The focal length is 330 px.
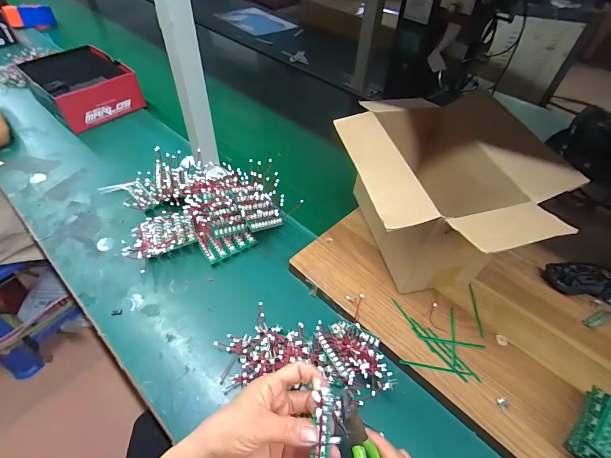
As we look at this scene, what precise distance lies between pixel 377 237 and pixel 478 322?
19.1 centimetres

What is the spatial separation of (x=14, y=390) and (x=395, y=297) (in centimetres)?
130.3

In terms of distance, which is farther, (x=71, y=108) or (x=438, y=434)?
(x=71, y=108)

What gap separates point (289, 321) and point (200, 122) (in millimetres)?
403

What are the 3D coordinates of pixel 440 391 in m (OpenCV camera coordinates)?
(0.165, 0.199, 0.404)

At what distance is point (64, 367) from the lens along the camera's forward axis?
112.9 centimetres

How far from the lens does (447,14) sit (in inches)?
29.85

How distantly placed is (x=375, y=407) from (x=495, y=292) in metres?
0.252

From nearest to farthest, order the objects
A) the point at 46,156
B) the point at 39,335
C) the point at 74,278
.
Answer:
the point at 74,278 < the point at 46,156 < the point at 39,335

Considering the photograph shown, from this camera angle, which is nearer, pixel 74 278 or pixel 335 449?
pixel 335 449

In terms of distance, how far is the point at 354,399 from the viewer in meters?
0.412

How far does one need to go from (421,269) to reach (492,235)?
0.132 metres

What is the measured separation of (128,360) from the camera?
0.448 meters

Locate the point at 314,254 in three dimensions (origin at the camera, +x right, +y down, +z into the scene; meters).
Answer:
(0.015, 0.041, 0.541)

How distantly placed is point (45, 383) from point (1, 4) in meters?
1.324

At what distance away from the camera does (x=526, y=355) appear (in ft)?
1.430

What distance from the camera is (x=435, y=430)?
1.299ft

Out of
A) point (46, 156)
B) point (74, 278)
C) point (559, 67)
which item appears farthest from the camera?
point (559, 67)

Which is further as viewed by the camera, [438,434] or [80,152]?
[80,152]

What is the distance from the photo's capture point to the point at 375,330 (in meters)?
0.454

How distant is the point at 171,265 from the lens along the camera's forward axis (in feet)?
1.799

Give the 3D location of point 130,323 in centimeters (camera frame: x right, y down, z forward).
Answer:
(-25.5, 13.8, 48.2)

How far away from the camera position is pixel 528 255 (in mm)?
536
